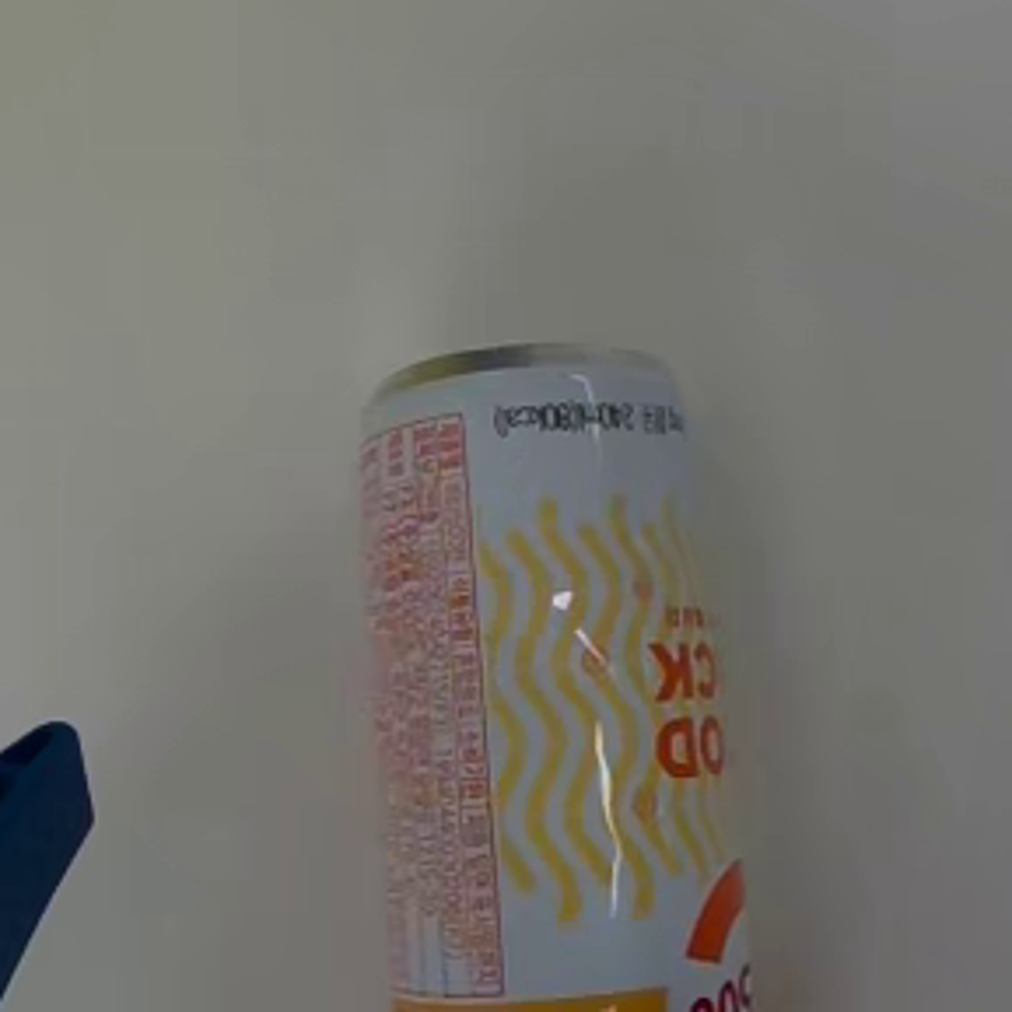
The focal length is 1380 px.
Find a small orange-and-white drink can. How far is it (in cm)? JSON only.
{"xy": [572, 863], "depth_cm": 18.0}
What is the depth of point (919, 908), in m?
0.214
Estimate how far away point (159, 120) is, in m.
0.277
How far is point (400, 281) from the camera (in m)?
0.258
